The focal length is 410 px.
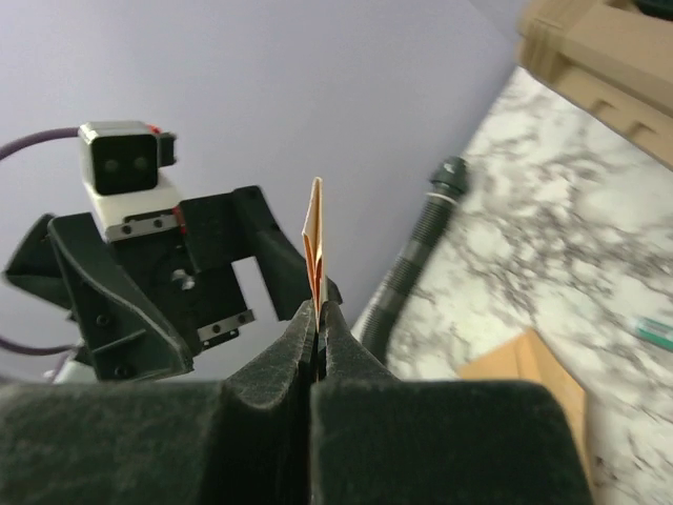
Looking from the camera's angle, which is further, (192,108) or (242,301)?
(192,108)

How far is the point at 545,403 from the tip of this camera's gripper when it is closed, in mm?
118

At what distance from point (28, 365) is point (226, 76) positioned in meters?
0.631

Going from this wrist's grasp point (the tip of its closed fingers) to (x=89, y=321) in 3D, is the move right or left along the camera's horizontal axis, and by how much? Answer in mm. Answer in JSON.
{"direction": "left", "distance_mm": 129}

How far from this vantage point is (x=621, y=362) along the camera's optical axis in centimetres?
39.8

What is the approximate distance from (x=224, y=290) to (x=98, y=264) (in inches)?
3.63

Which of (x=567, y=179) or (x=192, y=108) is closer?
(x=567, y=179)

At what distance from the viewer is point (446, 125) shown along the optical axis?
2.763 feet

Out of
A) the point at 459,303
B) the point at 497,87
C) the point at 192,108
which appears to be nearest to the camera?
the point at 459,303

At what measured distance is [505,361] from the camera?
1.674 feet

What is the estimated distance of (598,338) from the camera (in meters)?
0.427

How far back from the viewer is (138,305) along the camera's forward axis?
19.6 cm

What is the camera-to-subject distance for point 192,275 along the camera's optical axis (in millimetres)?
282

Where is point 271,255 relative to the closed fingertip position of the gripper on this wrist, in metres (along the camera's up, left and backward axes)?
(0.020, 0.038, -0.118)

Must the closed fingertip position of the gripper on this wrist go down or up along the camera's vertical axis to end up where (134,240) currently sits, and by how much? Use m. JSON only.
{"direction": "up", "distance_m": 0.029}

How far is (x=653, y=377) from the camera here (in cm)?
37.0

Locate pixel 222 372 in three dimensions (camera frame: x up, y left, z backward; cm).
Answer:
(-25.1, 25.1, -87.9)

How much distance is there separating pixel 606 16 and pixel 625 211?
0.786 ft

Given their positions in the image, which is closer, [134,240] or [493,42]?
[134,240]

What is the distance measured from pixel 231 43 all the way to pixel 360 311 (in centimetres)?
58.0

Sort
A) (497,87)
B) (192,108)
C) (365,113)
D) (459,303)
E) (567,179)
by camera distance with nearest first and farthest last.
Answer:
1. (567,179)
2. (459,303)
3. (192,108)
4. (365,113)
5. (497,87)

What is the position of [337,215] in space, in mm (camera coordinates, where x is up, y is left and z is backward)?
(82, 6, -837)

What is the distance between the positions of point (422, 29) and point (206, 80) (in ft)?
1.352

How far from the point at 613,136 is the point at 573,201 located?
0.098m

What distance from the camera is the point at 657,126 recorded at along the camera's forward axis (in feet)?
0.871

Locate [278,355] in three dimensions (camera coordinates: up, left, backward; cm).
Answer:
(-2.3, 1.4, -9.4)

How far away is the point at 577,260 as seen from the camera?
49.0 centimetres
